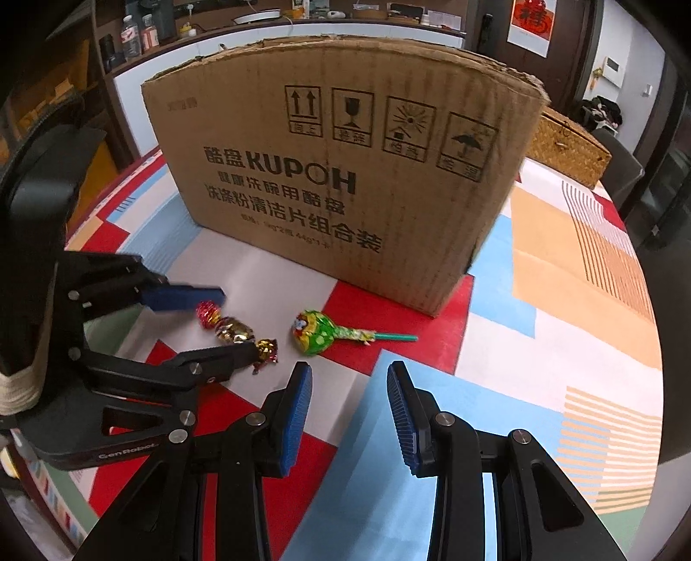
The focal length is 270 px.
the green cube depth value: green cube not found
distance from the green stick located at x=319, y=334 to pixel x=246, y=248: 4 inches
